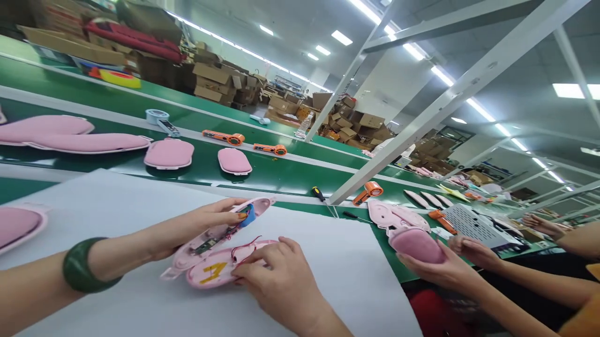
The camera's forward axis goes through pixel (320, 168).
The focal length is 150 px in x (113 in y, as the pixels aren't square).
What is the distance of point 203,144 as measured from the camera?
0.603 meters

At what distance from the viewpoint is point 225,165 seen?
0.507m

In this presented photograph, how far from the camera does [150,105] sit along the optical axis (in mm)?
716

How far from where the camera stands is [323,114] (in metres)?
1.006

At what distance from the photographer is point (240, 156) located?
569 mm

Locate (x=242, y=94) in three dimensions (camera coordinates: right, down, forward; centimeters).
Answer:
(-184.6, -231.9, 350.7)

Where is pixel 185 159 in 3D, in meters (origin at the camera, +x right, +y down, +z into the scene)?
(-0.421, -0.039, 0.463)

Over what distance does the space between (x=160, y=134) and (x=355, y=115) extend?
3.914 metres

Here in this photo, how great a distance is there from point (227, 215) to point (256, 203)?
0.095m

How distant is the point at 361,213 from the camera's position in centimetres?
65.7

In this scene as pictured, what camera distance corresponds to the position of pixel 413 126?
0.373 m

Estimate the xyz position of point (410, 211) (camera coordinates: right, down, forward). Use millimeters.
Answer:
(450, 282, 738)

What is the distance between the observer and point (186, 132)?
0.601 metres

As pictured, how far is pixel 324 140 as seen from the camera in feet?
5.662

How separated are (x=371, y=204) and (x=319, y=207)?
0.274 meters

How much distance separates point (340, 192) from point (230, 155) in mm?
436
